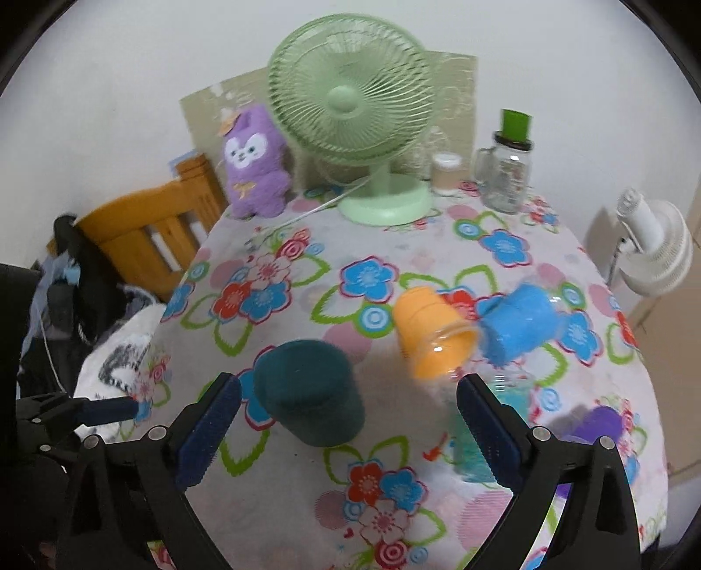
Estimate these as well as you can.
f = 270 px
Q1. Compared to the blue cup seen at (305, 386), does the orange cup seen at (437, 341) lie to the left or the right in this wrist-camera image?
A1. right

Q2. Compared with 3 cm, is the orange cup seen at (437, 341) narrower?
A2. nope

